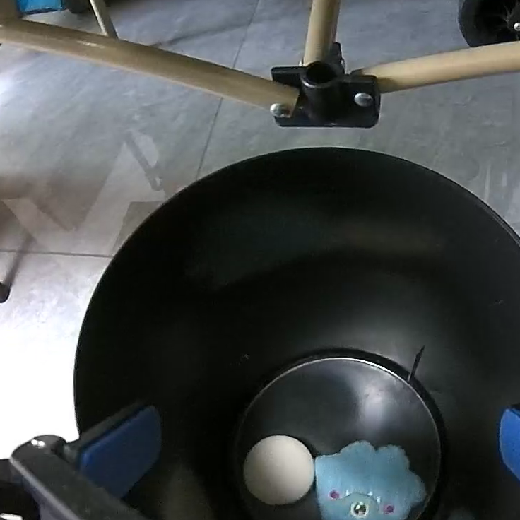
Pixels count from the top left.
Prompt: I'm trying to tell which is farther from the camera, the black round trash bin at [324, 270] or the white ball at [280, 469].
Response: The white ball

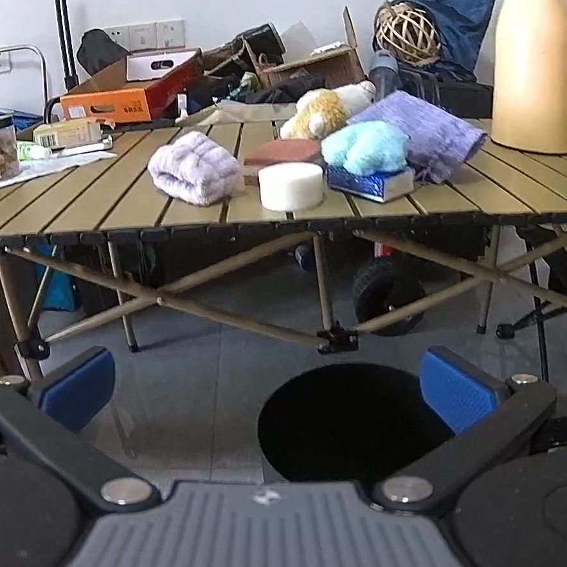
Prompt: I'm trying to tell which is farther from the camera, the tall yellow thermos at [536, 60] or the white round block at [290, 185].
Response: The tall yellow thermos

